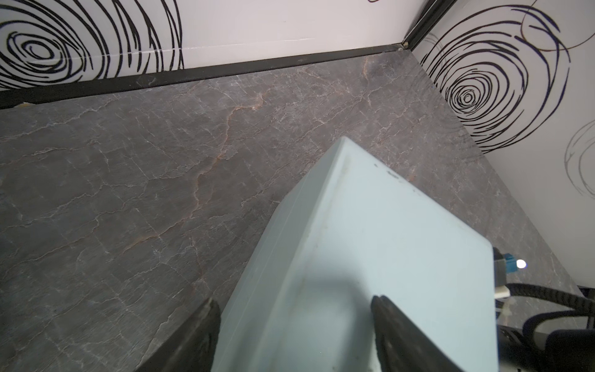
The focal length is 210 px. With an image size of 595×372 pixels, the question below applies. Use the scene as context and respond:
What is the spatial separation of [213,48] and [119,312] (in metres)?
0.34

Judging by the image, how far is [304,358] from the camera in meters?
0.08

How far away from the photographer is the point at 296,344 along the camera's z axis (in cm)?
8.1

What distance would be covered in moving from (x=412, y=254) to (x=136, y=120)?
310mm

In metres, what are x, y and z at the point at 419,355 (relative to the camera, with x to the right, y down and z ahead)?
(0.037, 0.046, 0.062)

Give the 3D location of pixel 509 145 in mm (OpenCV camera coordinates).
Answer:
(540, -100, 525)

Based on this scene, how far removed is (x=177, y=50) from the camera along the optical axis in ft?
0.99

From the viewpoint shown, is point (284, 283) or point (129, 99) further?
point (129, 99)

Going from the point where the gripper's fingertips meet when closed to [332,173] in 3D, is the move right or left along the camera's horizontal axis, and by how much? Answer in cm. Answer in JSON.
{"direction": "right", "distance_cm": 2.1}

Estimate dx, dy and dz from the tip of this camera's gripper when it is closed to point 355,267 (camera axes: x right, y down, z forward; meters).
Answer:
(0.029, -0.015, 0.005)

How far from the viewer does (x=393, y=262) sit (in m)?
0.11

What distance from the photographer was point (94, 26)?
23.4 cm

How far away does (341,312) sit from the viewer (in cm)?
9.1

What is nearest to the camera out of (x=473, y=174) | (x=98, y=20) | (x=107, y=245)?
(x=107, y=245)

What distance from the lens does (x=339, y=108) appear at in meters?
0.39

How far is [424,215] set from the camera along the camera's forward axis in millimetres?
130

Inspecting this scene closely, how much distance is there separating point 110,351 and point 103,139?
0.20 meters

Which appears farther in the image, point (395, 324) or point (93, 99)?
point (93, 99)

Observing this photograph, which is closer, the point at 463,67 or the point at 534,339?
the point at 534,339

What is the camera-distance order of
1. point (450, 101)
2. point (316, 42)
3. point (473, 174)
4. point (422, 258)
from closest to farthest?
point (422, 258) < point (316, 42) < point (473, 174) < point (450, 101)

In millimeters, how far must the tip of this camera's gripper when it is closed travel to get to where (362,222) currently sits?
51

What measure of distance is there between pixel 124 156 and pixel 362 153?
255mm

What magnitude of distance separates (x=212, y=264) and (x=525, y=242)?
0.64m

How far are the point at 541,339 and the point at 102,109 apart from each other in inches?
20.44

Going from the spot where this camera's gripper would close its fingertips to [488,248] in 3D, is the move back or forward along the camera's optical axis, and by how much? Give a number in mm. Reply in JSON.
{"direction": "forward", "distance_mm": 49}

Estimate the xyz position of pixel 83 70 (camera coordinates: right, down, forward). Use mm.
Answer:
(-263, -136, 258)

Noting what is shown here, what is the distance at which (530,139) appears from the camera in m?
0.49
